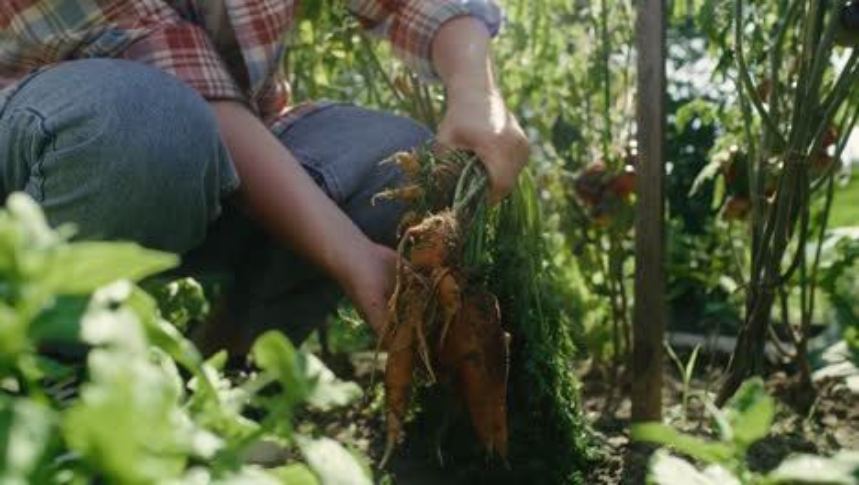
Q: Give me the direct distance from the bunch of carrots near x=445, y=300 to the broad green leaf near x=103, y=265.
A: 1.8 ft.
Q: Tell me the distance from the viewpoint to the spot at x=467, y=4.
A: 5.4 ft.
Q: Which is further into the scene, the broad green leaf near x=103, y=265 or the bunch of carrots?
A: The bunch of carrots.
Q: In this picture, how far from the camera is the spot at x=127, y=412?
A: 2.5 ft.
Q: Looking at this photo, what's the depth of the spot at x=48, y=144?
A: 4.4 ft.
Q: Is the spot at x=81, y=195 more than 8 ft from where the picture was taken? (Y/N)
A: N.
Q: What's the spatial distance between the spot at x=81, y=195 and the spot at x=467, y=4?
A: 1.7 ft.
